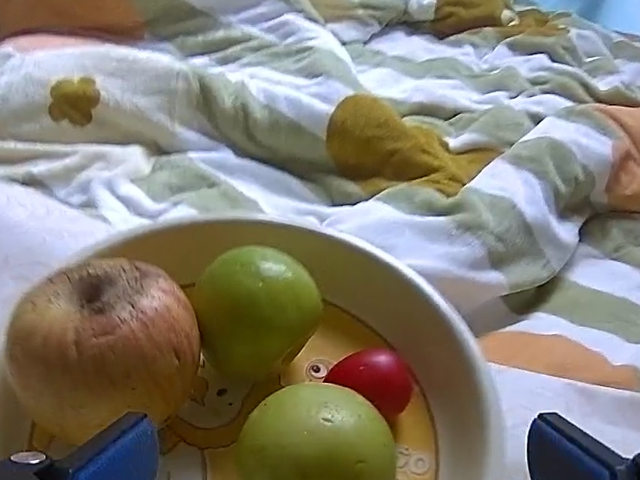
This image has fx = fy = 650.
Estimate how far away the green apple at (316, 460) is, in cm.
20.7
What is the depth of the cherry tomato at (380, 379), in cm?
24.7
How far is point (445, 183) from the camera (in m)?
0.607
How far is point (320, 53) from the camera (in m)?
0.745
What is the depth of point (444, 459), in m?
0.236
